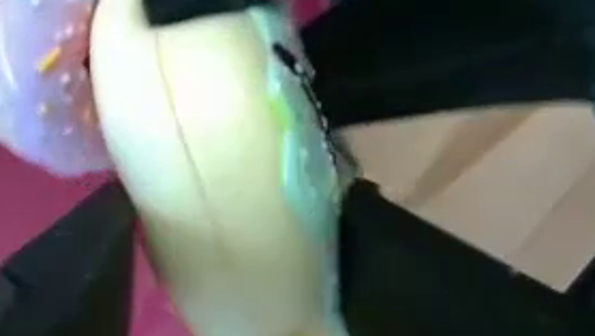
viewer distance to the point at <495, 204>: 29.8 cm.
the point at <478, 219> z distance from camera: 29.5 cm.
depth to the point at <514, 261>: 32.0 cm.
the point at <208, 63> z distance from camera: 9.3 cm.
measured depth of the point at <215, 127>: 9.2 cm.
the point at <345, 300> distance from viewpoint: 10.1 cm.
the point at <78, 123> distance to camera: 10.6 cm.
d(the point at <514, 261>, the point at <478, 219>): 3.8 cm.
